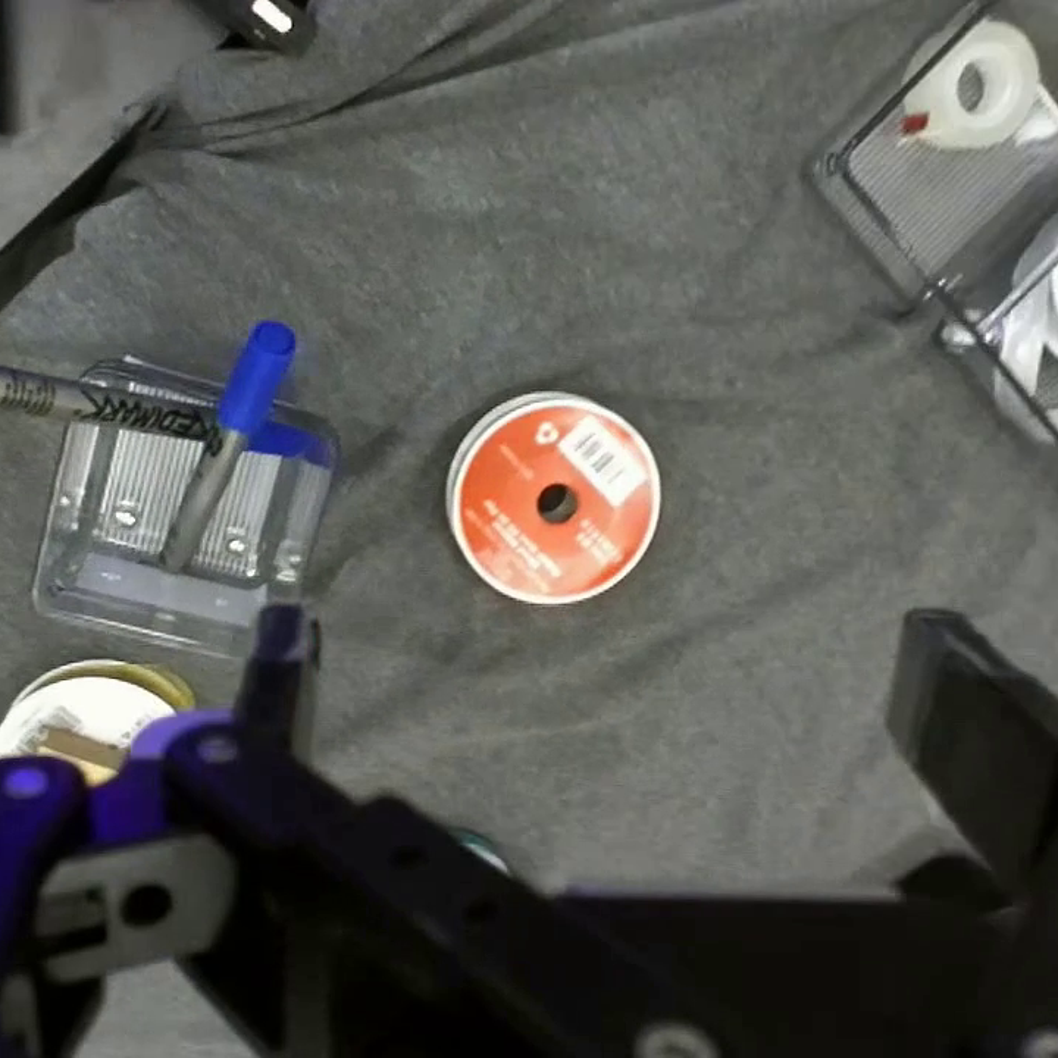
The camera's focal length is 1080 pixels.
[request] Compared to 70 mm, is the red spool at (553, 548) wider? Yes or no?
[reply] yes
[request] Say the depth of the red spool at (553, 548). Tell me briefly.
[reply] Seen from the camera, the red spool at (553, 548) lies at a depth of 52.6 cm.
